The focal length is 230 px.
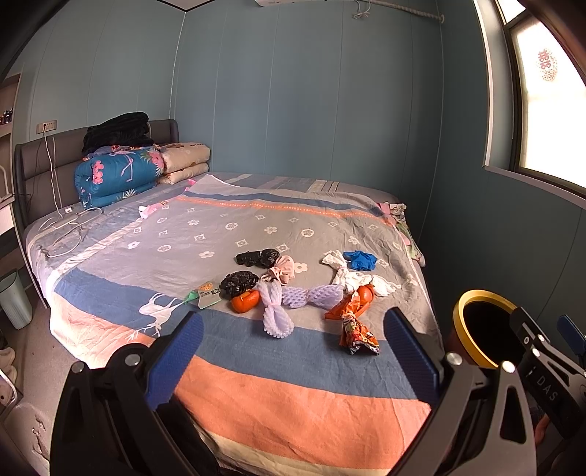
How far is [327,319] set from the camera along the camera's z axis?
1.464 feet

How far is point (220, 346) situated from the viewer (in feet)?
1.176

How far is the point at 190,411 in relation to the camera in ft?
0.761

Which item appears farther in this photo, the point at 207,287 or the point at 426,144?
the point at 426,144

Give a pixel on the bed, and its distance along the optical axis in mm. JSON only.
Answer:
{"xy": [293, 403], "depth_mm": 269}

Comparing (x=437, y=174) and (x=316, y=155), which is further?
(x=316, y=155)

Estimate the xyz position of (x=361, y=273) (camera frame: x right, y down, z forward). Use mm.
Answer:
(190, 67, 603)

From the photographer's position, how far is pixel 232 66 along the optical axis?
5.251 ft

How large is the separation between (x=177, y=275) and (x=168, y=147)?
172.2 cm

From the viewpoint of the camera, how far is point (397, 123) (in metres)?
1.458

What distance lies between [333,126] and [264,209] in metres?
1.162

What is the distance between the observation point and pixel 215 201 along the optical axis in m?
1.032

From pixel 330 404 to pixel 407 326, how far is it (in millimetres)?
264

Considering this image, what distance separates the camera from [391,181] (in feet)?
5.518

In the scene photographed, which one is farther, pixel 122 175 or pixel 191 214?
pixel 122 175

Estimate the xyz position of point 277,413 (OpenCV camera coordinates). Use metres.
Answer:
(-0.022, 0.228, 0.252)

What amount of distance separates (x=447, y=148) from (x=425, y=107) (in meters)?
0.421

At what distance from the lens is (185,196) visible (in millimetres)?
1062
